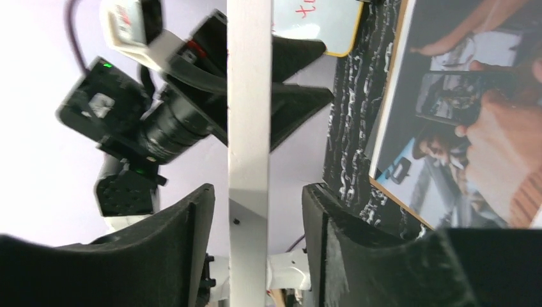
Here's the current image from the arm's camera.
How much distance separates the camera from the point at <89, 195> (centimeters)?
72.9cm
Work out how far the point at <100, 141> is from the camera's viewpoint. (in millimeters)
273mm
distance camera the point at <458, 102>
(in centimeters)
37.1cm
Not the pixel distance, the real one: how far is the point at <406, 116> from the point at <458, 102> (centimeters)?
9.8cm
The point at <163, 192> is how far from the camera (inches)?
30.0in
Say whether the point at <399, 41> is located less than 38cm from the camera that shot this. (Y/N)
N
